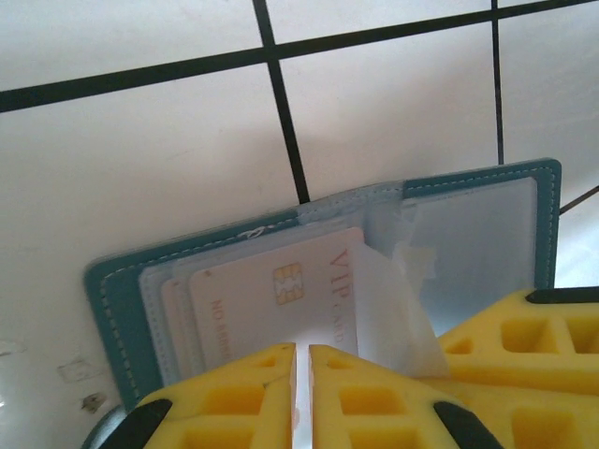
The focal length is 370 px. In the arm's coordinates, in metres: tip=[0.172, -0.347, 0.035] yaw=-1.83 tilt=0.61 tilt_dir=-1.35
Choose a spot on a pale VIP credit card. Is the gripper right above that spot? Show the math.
Pale VIP credit card: pixel (287, 294)
Where the gripper would land: (268, 330)
Offset right in the picture ≈ 0.007 m
Offset up in the picture ≈ 0.009 m
Picture right, in the arm's axes = (cos(yaw), sin(yaw)) = (cos(-1.83), sin(-1.83)) = (-0.256, -0.967)
Picture up, in the arm's axes = (-sin(yaw), cos(yaw)) = (0.967, -0.256)
Move = offset right * picture right + offset up * picture up = 0.007 * (-0.256, -0.967) + 0.009 * (0.967, -0.256) = (0.007, -0.009) m
New position = tip + move = (0.172, -0.347) + (0.007, -0.009) = (0.179, -0.356) m
Length of the move = sqrt(0.007^2 + (-0.009)^2) = 0.011 m
Lined up (within 0.02 m)? 0.011 < 0.02, so yes
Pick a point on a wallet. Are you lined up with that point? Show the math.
Wallet: pixel (165, 278)
Where the gripper would land: (268, 330)
Offset right in the picture ≈ -0.028 m
Offset up in the picture ≈ 0.020 m
Picture right, in the arm's axes = (cos(yaw), sin(yaw)) = (cos(-1.83), sin(-1.83)) = (-0.256, -0.967)
Picture up, in the arm's axes = (-sin(yaw), cos(yaw)) = (0.967, -0.256)
Move = offset right * picture right + offset up * picture up = -0.028 * (-0.256, -0.967) + 0.020 * (0.967, -0.256) = (0.027, 0.022) m
New position = tip + move = (0.172, -0.347) + (0.027, 0.022) = (0.199, -0.325) m
Length of the move = sqrt(0.027^2 + 0.022^2) = 0.035 m
Lined up (within 0.02 m)? 0.035 >= 0.02, so no
